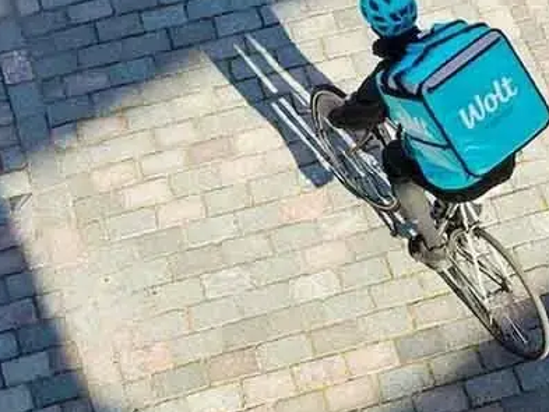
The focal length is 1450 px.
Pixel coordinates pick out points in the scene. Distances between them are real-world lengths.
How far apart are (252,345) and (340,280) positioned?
65 cm

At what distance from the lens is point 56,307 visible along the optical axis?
28.0 ft

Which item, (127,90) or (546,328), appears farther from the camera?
(127,90)

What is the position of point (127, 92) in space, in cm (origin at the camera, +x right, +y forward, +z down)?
(-92, 928, -71)

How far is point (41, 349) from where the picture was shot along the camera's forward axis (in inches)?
331

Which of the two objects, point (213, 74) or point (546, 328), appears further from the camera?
point (213, 74)

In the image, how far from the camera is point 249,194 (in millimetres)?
8854

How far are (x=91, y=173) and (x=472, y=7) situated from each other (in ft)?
8.81

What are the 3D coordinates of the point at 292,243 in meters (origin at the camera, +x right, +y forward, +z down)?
(0.11, 8.67, 0.22)

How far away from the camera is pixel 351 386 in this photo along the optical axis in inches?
323

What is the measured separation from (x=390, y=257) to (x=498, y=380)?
0.99 m

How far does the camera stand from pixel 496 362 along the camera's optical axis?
8.21 meters

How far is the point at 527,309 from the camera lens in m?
8.22

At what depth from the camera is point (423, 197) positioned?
25.0ft

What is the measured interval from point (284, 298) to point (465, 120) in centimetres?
228

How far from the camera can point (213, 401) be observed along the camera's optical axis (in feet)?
26.9

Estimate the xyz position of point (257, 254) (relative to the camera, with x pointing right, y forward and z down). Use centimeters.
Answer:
(-9, 864, 29)

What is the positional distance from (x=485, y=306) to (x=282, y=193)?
1488 millimetres

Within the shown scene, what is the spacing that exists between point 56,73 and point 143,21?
0.65m

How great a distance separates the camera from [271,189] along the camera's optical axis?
29.1ft
